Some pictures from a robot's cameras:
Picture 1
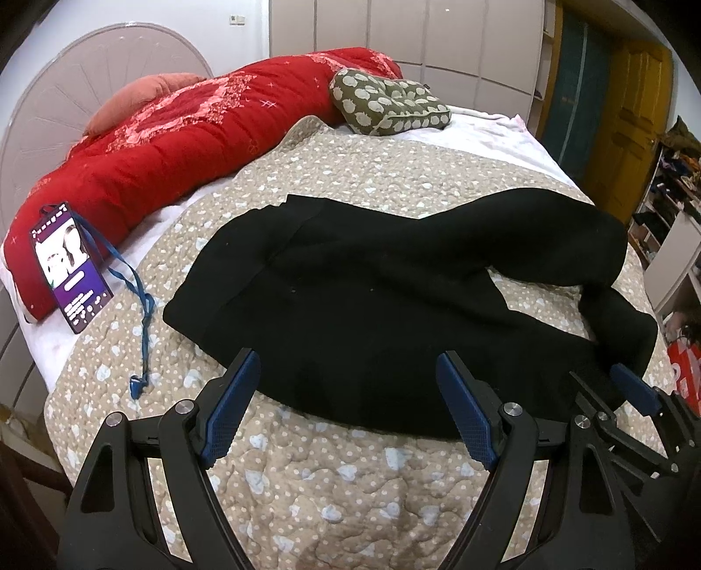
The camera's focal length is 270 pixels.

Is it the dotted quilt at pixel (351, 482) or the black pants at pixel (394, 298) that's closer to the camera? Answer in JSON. {"estimate": "dotted quilt"}
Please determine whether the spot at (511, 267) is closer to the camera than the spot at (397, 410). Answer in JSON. {"estimate": false}
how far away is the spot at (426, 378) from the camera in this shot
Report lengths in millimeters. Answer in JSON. {"estimate_mm": 172}
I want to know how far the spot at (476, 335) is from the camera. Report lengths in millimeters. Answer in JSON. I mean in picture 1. {"estimate_mm": 197}
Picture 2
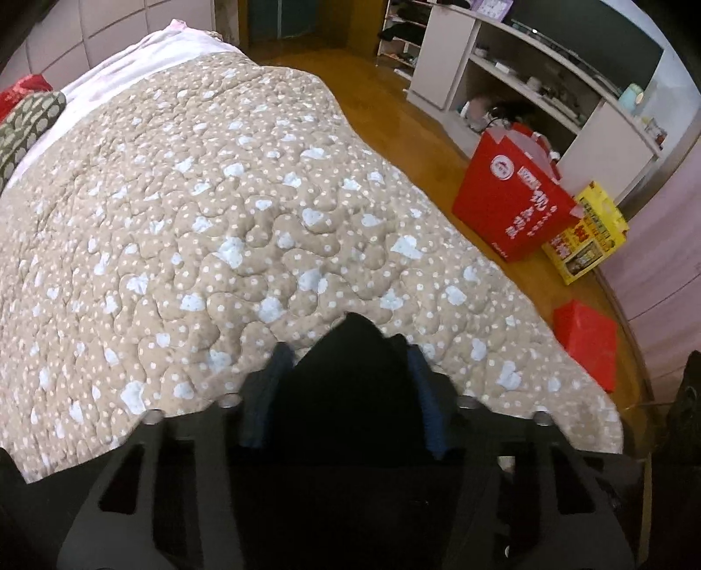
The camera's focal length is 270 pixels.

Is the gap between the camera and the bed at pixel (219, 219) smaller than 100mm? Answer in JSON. {"estimate": false}
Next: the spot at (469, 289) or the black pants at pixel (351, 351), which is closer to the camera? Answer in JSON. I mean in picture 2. {"estimate": "black pants at pixel (351, 351)"}
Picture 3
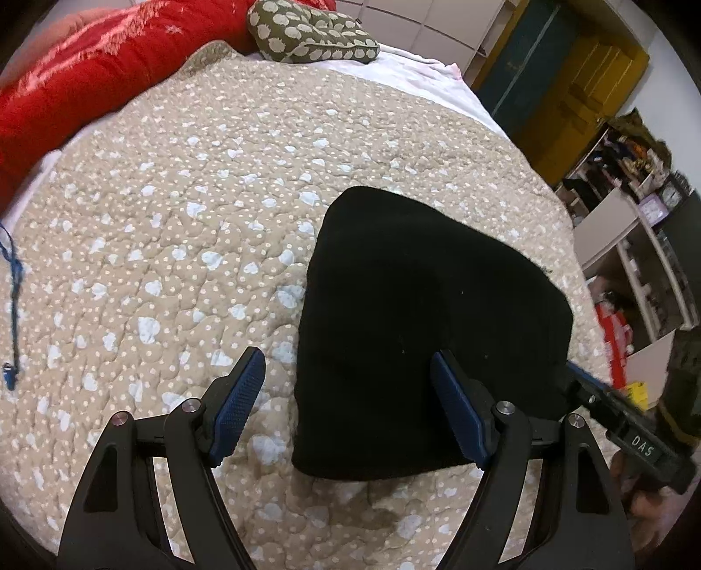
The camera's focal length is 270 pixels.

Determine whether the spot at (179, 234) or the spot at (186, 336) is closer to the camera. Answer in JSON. {"estimate": "spot at (186, 336)"}
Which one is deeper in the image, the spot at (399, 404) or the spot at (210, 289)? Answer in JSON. {"estimate": "spot at (210, 289)"}
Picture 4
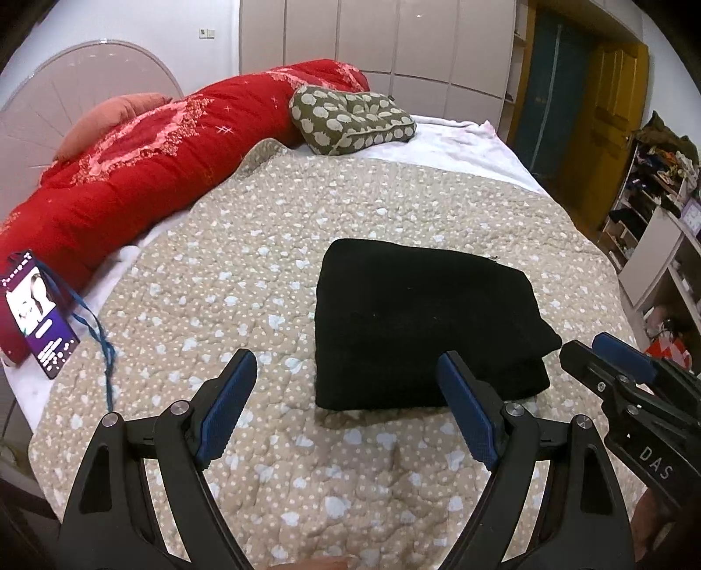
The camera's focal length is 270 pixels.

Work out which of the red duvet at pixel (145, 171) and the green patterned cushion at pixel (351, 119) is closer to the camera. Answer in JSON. {"estimate": "red duvet"}
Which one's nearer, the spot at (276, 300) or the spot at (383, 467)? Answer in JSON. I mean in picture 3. {"estimate": "spot at (383, 467)"}
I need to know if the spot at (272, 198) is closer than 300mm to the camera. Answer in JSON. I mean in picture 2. {"estimate": true}
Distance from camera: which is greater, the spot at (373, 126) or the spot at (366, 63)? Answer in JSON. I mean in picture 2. {"estimate": "spot at (366, 63)"}
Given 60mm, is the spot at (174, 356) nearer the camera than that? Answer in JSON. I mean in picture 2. {"estimate": false}
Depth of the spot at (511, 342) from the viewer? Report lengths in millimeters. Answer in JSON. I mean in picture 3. {"estimate_mm": 134}
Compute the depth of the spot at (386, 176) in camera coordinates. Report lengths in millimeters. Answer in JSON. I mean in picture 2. {"estimate_mm": 184}
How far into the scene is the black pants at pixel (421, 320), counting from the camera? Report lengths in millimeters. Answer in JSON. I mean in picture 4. {"estimate_mm": 202}
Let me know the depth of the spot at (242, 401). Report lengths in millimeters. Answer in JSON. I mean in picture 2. {"estimate_mm": 77}
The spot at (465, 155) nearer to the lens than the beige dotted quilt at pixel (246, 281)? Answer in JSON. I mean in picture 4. {"estimate": false}
